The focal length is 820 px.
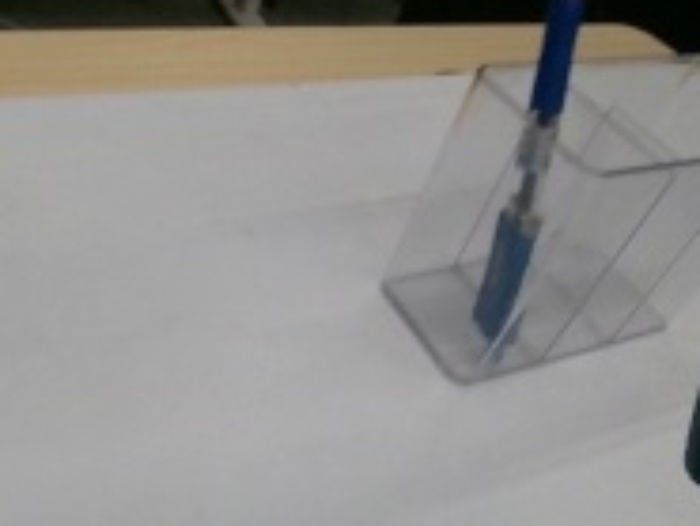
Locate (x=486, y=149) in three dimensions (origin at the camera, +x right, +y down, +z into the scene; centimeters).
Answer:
(4.4, -3.8, 28.6)

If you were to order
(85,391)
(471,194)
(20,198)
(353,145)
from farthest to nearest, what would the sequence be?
(353,145), (20,198), (471,194), (85,391)

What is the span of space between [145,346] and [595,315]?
0.175 metres

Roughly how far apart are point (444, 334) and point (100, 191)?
155 mm

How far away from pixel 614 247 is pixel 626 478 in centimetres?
8.5

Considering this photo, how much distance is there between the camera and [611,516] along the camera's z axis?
0.294m

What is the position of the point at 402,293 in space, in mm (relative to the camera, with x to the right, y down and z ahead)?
(20, 12, 338)

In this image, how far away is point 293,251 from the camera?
350 mm

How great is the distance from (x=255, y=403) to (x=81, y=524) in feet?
0.247

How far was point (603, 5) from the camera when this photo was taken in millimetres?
1563

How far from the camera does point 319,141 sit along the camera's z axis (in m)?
0.420

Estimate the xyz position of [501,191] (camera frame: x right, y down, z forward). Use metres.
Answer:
(0.049, -0.024, 0.286)

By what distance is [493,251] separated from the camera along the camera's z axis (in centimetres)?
29.5

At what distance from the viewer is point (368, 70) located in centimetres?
53.8

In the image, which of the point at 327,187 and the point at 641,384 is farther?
the point at 327,187

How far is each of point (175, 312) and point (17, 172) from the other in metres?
0.100

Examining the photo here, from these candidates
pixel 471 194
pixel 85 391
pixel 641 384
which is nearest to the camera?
pixel 85 391

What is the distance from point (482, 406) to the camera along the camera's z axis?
1.034 feet

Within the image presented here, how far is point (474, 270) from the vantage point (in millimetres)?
306

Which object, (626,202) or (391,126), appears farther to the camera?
(391,126)

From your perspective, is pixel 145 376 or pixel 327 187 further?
pixel 327 187

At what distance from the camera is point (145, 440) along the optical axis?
0.842 ft

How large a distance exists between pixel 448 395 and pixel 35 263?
0.538 feet
